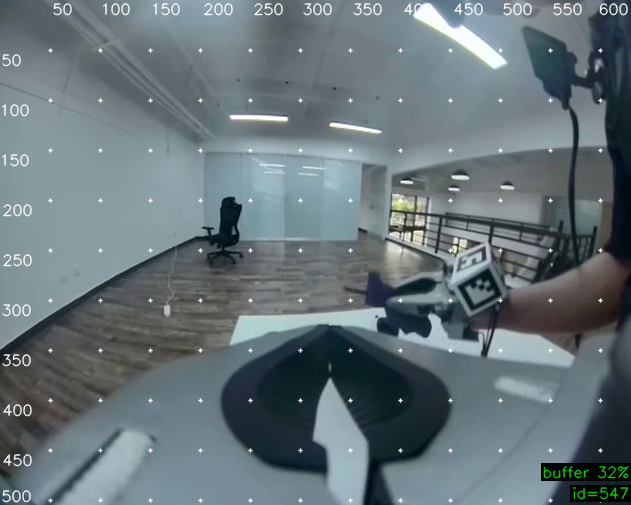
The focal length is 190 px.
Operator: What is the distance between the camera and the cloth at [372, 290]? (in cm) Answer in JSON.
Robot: {"value_cm": 34}
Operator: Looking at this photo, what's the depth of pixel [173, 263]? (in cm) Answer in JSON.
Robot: {"value_cm": 274}
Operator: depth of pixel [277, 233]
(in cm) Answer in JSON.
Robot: {"value_cm": 473}
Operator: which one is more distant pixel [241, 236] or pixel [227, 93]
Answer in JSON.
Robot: {"value": "pixel [241, 236]"}
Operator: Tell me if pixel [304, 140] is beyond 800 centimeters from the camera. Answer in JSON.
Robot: {"value": false}
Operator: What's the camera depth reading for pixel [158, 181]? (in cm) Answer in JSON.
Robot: {"value_cm": 265}
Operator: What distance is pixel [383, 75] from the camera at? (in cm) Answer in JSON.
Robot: {"value_cm": 253}
